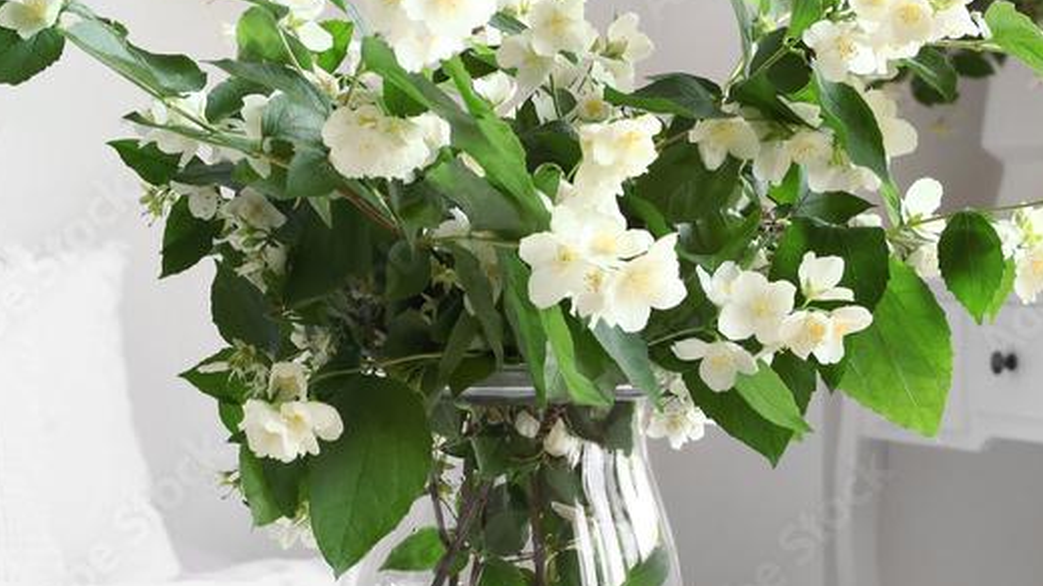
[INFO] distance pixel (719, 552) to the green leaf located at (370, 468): 5.8 feet
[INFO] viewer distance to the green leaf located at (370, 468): 4.9 feet
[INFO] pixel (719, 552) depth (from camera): 10.5 feet
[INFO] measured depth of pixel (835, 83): 4.9 feet
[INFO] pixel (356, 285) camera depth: 5.0 feet
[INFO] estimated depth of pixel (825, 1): 4.9 feet
